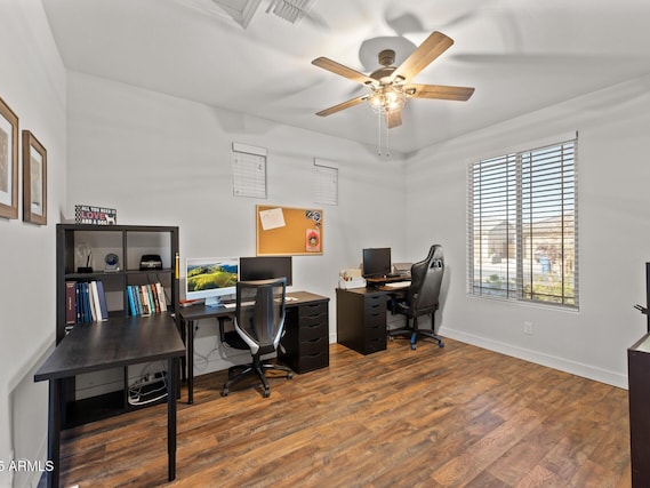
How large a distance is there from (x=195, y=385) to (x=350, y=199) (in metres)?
2.75

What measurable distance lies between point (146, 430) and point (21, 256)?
1.43m

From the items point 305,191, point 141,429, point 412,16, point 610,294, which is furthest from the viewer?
point 305,191

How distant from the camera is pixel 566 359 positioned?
303cm

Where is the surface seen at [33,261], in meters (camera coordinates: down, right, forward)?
(0.09, -1.55, 1.75)

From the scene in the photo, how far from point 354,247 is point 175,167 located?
7.61ft

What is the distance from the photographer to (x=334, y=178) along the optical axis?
4088mm

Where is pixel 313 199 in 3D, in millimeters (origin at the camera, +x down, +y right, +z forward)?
(-550, -134, 3900)

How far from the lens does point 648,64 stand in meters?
2.36

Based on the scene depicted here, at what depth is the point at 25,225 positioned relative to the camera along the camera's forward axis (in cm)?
163

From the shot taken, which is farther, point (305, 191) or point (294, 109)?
point (305, 191)

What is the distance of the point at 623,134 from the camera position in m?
2.66

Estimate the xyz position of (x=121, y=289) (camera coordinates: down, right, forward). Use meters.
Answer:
(0.38, -1.70, 2.72)

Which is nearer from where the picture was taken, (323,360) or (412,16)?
(412,16)

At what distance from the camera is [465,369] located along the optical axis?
3131 millimetres

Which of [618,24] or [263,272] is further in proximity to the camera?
[263,272]

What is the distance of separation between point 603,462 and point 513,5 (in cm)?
271

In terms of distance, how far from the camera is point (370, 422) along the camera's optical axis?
226cm

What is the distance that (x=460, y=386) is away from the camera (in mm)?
2766

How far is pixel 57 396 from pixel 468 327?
12.8 feet

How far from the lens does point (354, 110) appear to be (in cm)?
329

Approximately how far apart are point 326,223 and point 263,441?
251 centimetres

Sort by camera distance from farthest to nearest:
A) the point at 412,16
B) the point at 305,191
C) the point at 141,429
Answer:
the point at 305,191 > the point at 141,429 > the point at 412,16
